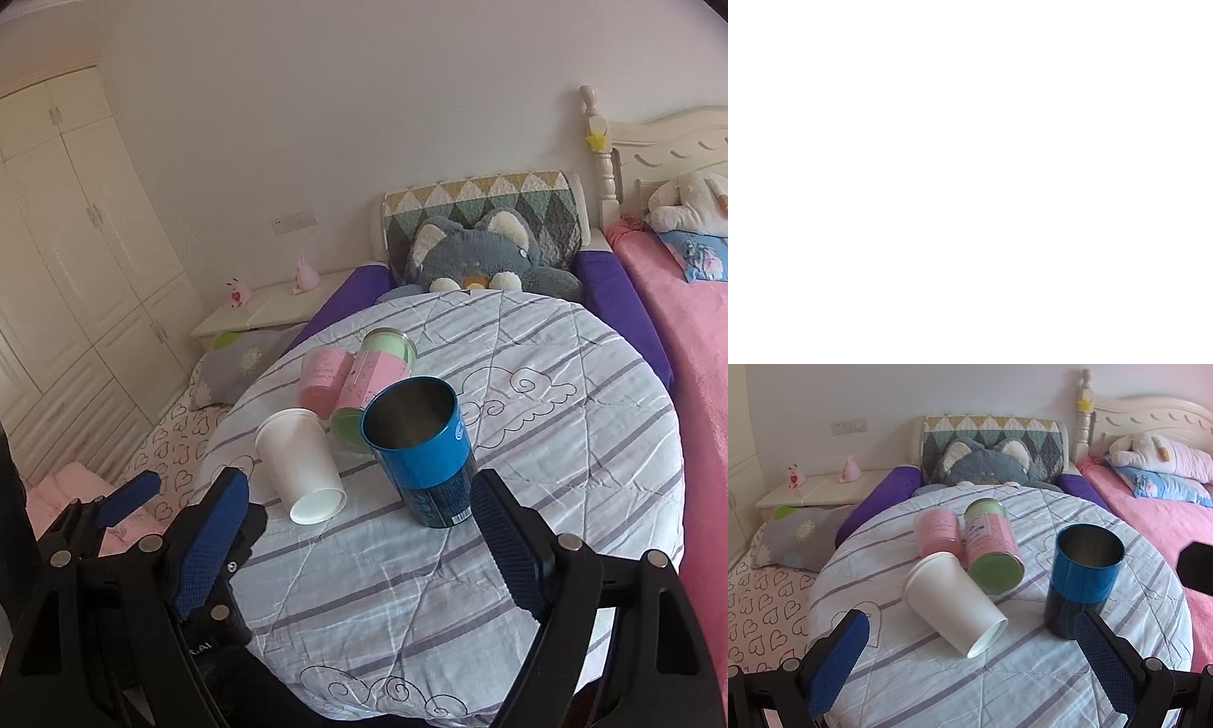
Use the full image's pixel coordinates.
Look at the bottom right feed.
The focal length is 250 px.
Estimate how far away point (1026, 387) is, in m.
1.06
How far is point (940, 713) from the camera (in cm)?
17.3
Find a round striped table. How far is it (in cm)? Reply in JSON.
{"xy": [976, 698], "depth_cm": 18.6}
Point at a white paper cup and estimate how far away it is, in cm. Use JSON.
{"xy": [954, 601], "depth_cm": 21.6}
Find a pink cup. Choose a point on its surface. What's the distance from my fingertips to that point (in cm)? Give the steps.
Where the fingertips would meet: pixel (969, 604), depth ≈ 13.1 cm
Pink cup: pixel (938, 531), depth ≈ 31.3 cm
Forward = object depth − fingertip depth = 31.3 − 13.1 = 18.2 cm
Right of the fingertips ≈ -4.0 cm
Down from the fingertips ≈ -4.5 cm
Straight-line distance = √(forward² + right² + down²) = √(18.2² + (-4.0)² + (-4.5)²) = 19.2 cm
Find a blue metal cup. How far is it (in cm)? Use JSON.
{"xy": [1083, 578], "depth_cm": 18.5}
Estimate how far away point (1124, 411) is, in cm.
101.1
